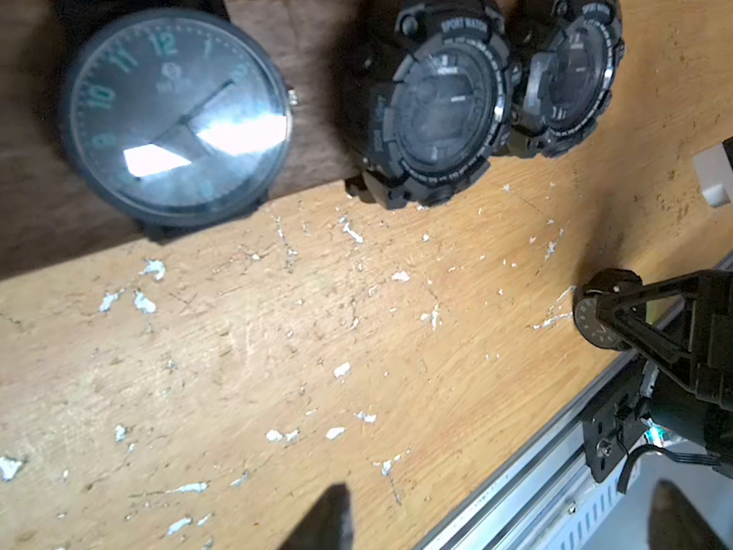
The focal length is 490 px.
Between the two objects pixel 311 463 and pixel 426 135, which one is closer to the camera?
pixel 426 135

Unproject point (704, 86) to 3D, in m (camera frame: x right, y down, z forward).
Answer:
(0.304, -0.159, 0.373)

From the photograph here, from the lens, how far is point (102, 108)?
0.320 feet

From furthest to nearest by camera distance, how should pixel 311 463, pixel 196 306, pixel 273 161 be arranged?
1. pixel 311 463
2. pixel 196 306
3. pixel 273 161

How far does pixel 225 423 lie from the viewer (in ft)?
0.75

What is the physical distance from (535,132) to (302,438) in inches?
6.71

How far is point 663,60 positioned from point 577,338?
218 millimetres

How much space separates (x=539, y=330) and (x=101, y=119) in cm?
28.5

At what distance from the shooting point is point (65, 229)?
0.358 ft

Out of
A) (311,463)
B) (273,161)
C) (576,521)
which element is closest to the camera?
(273,161)

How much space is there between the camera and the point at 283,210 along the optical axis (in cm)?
21.6

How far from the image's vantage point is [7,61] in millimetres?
95

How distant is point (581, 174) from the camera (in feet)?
1.02

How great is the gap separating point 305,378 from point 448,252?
9.3cm

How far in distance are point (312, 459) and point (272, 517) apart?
0.03 m

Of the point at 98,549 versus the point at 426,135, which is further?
the point at 98,549

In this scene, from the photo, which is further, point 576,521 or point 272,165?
point 576,521

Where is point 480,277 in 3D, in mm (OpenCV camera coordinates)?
(69, 2, 283)

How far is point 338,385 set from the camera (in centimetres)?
25.2

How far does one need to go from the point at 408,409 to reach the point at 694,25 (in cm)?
36.8

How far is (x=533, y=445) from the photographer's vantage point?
0.34 m

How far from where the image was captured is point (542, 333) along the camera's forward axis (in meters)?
0.33

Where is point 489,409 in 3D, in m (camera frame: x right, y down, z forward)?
(0.081, 0.081, 0.313)
